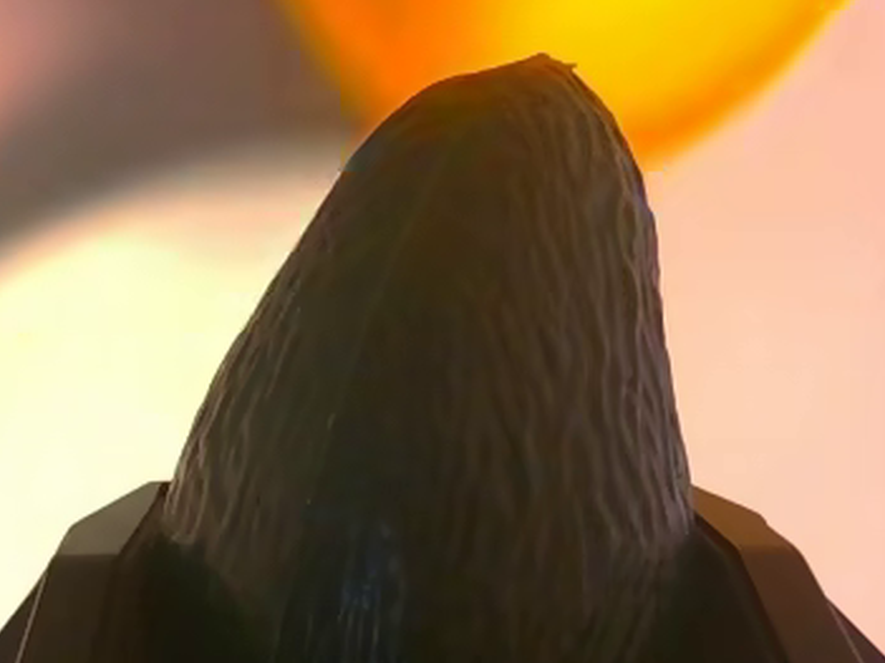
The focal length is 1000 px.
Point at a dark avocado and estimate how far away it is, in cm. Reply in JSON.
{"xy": [427, 507], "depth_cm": 9.4}
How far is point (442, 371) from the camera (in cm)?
9.4
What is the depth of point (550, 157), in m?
0.100
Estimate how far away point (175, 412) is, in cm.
19.6
